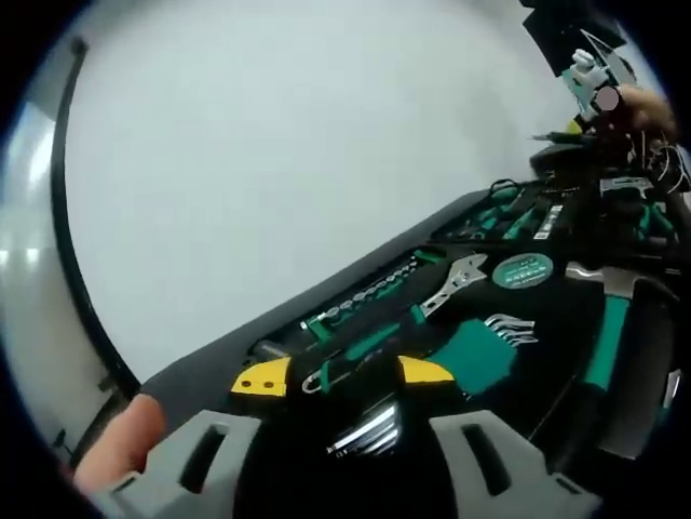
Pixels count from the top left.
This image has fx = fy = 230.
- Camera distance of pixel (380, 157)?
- 57 cm
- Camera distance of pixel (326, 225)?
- 53 cm
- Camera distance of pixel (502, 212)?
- 29 cm
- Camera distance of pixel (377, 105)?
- 56 cm
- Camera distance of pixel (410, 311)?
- 18 cm
